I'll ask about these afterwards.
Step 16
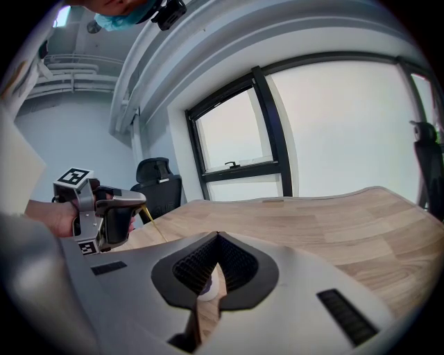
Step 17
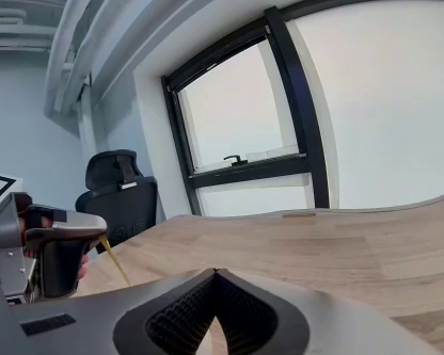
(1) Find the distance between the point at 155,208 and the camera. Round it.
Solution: around 94 centimetres
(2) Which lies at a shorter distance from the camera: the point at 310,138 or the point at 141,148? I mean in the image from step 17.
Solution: the point at 310,138
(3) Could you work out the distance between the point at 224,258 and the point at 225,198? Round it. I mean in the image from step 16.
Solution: around 106 centimetres
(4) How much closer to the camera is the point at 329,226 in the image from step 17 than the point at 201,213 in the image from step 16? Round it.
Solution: 19 centimetres
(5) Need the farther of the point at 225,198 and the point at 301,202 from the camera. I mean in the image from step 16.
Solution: the point at 225,198
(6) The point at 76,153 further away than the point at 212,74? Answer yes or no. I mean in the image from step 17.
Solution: yes
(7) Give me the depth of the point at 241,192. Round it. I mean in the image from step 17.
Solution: around 102 centimetres
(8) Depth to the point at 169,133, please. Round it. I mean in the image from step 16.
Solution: around 95 centimetres
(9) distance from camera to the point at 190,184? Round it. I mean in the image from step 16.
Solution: around 107 centimetres
